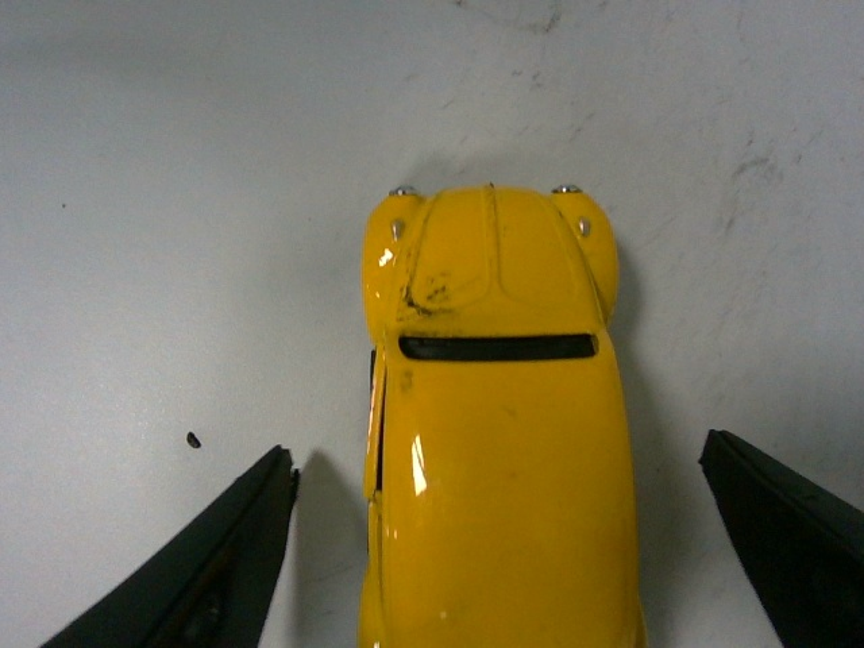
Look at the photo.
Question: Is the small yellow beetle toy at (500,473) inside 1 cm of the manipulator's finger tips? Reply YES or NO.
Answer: NO

